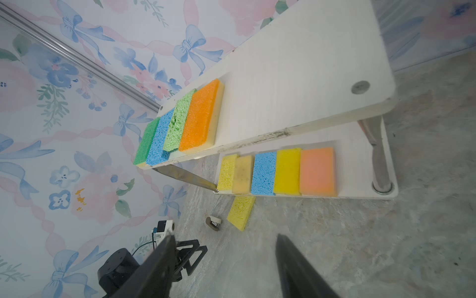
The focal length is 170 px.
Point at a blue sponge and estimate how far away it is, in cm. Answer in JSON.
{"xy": [265, 159], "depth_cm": 50.7}
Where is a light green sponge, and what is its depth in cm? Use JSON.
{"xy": [179, 117], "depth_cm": 33.9}
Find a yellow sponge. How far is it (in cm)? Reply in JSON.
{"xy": [240, 211], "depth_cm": 57.5}
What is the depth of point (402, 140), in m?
0.372
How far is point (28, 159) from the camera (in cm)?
53.1
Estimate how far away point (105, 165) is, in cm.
68.3
